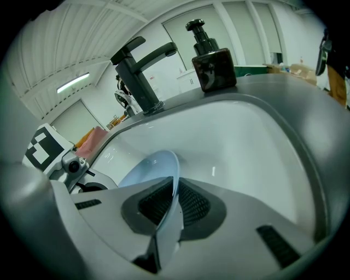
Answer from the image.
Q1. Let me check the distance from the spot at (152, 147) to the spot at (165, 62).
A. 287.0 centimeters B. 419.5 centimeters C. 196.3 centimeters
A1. A

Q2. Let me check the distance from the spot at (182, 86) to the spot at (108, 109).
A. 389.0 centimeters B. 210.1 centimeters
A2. A

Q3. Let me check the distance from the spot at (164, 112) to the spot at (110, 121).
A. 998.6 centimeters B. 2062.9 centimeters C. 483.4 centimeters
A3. C

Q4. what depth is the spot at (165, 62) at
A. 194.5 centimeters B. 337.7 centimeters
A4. A

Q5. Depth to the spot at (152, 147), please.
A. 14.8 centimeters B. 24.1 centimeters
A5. B

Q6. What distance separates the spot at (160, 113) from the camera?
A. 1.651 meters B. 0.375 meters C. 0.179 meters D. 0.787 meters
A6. C

